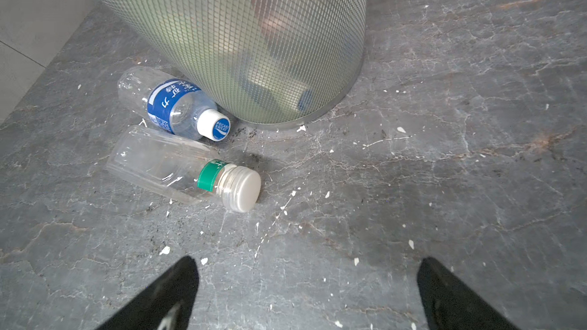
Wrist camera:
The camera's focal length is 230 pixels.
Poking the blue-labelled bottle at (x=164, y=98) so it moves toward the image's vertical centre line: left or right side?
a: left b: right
a: left
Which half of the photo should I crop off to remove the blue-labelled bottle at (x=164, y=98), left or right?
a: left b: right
a: left
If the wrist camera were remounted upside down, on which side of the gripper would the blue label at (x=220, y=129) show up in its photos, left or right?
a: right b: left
a: right
